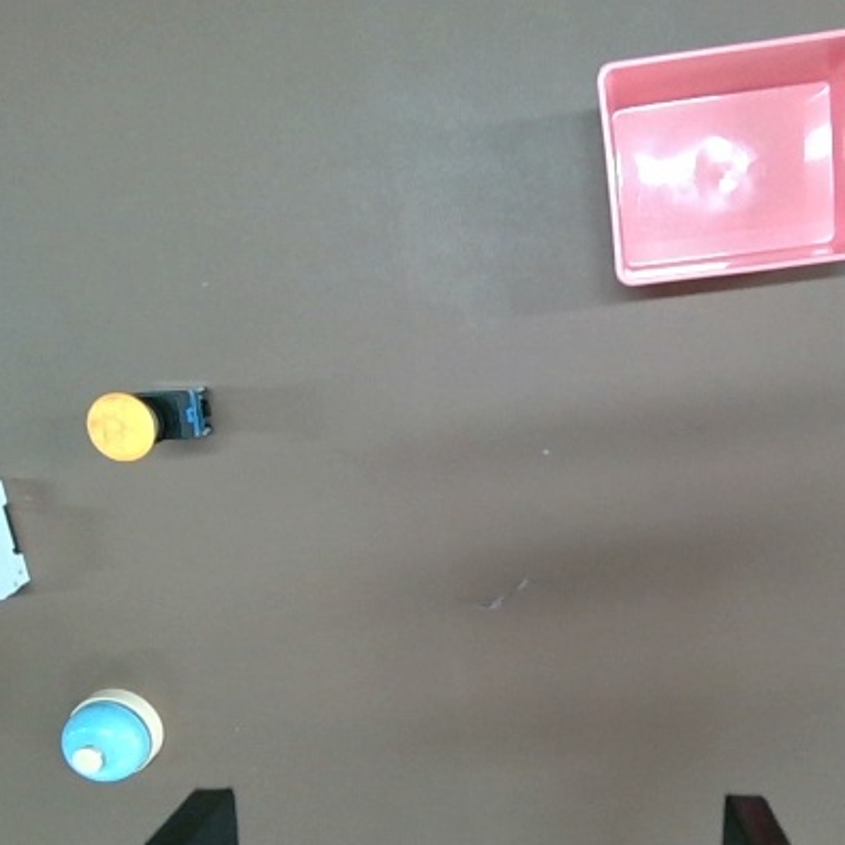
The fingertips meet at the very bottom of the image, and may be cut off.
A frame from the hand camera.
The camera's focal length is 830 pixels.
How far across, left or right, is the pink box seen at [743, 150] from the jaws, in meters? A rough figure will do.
Probably 0.13m right.
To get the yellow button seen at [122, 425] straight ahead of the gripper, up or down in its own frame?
It's up in the gripper's frame.
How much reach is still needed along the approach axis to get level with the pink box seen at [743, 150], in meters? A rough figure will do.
Still 0.35m.
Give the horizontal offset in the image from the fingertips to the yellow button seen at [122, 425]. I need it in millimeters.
About 221mm left, I think.
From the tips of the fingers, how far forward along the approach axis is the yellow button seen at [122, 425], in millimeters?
Roughly 308mm ahead of the tips.
